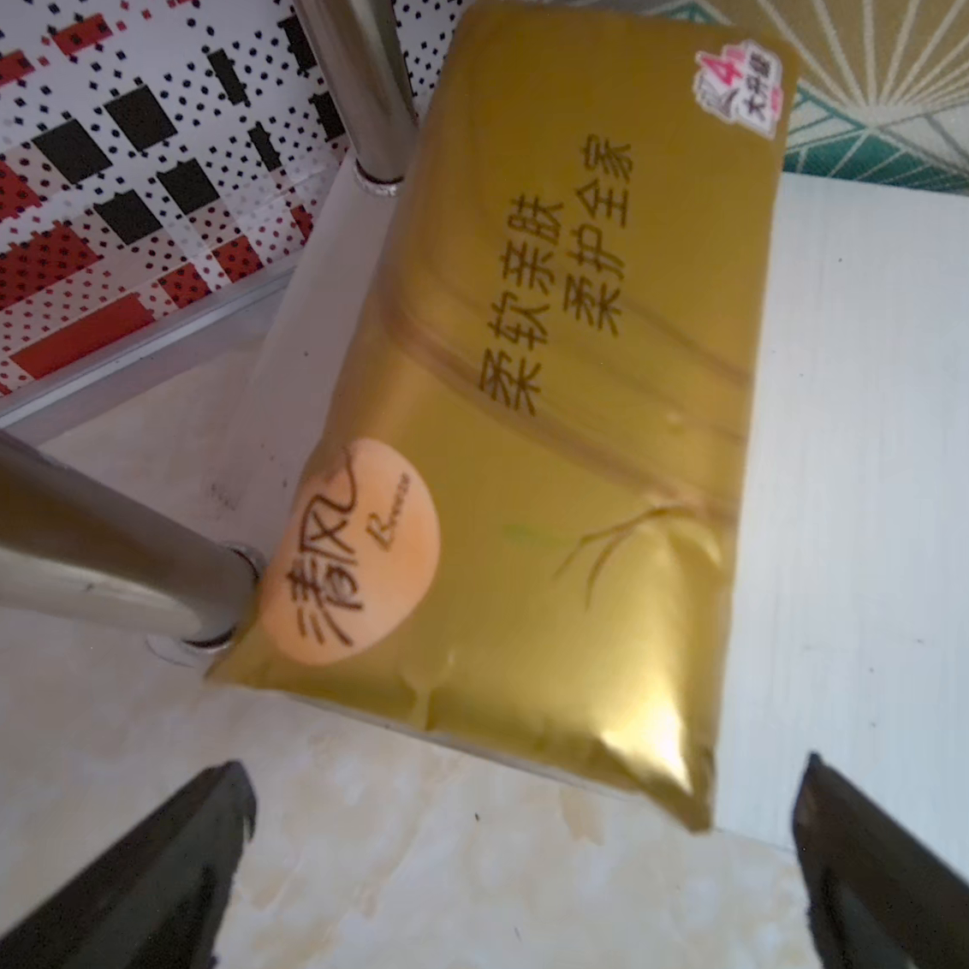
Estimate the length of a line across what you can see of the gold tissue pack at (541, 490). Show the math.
True span ≈ 14.2 cm
Edges: (461, 747), (689, 23)
Span in pixels = √((689 − 461)² + (747 − 23)²) = 759 px
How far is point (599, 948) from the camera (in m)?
0.187
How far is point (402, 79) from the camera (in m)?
0.194
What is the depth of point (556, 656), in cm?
8.2
